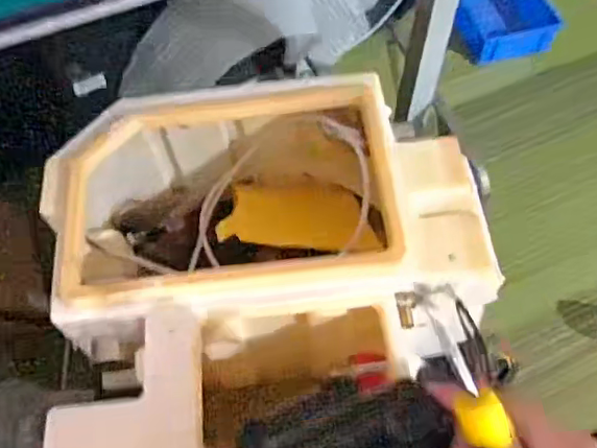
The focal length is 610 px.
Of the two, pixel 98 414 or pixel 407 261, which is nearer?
pixel 98 414

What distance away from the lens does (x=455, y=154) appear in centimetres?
57.4

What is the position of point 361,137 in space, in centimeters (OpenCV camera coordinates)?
(6.2, -8.5, 60.0)

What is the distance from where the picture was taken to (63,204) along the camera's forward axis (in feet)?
1.854

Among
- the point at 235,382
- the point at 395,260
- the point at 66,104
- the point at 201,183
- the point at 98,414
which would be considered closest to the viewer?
the point at 98,414

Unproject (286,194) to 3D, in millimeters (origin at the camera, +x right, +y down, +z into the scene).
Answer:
(-15, -36, 765)

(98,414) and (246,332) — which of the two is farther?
(246,332)

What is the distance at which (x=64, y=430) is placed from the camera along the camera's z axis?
456 millimetres

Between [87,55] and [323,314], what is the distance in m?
0.964

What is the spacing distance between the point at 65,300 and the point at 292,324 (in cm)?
19.7

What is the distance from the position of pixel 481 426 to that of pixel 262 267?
0.904 feet

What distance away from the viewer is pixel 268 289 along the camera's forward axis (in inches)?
20.78

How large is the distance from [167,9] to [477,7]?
74.8 centimetres

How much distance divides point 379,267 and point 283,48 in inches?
35.94

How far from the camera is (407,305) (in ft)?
1.757

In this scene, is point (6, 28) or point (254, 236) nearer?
point (6, 28)

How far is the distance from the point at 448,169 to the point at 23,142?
1024 millimetres

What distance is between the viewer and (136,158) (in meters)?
0.745

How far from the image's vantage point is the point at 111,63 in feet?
4.251

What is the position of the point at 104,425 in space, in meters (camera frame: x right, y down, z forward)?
(-0.148, 0.154, 0.463)

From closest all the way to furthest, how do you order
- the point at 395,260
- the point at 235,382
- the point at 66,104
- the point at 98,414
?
the point at 98,414 < the point at 395,260 < the point at 235,382 < the point at 66,104

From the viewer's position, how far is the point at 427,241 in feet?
1.740

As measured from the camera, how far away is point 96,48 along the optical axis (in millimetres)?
1271
